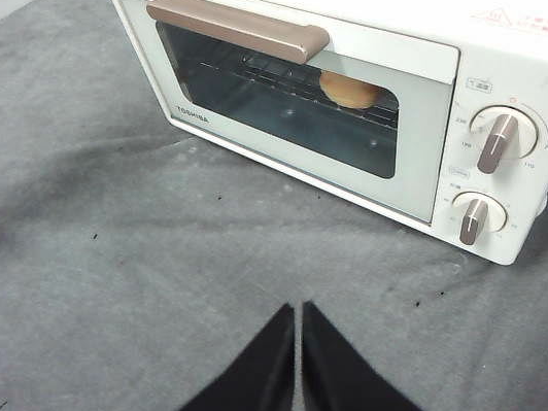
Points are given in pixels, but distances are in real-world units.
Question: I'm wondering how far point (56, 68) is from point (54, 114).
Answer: 10.6 centimetres

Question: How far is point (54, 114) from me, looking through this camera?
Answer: 60.1 centimetres

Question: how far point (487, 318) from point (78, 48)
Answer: 64.4 centimetres

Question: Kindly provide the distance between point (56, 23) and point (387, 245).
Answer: 65.0 centimetres

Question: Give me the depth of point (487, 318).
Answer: 34.9 centimetres

